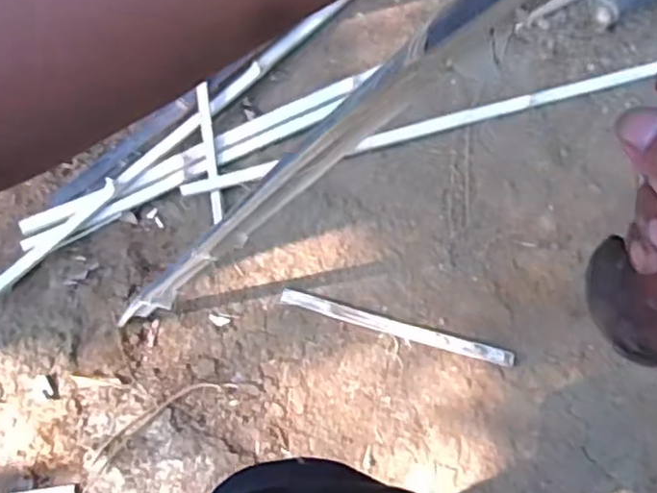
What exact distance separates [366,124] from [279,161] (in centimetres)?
23.2

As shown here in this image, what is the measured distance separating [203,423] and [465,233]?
2.247ft

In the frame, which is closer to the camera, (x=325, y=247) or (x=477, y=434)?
(x=477, y=434)

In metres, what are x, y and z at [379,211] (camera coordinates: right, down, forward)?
(0.114, -0.077, 1.537)

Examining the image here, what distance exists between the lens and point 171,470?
134.8 cm

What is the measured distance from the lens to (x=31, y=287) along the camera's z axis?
1.482 meters

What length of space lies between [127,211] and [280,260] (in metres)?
0.360

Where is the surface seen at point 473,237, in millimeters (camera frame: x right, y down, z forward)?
(316, -19, 1497)

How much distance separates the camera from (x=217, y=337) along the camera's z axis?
1447mm

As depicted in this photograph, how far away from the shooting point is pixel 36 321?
57.61 inches

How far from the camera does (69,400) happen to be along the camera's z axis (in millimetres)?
1404

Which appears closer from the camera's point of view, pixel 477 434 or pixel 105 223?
pixel 477 434

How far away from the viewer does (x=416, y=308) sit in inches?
56.78

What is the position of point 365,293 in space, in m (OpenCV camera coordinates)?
(0.078, 0.100, 1.458)

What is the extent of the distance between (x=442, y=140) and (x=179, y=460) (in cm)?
90.1

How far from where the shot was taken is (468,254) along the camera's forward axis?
1.489 m

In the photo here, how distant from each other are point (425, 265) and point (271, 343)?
1.204 ft

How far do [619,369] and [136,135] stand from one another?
1.168m

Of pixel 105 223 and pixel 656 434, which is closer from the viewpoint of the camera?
pixel 656 434

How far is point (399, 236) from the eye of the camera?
1.501 metres

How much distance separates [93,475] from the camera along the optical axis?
1.358 meters
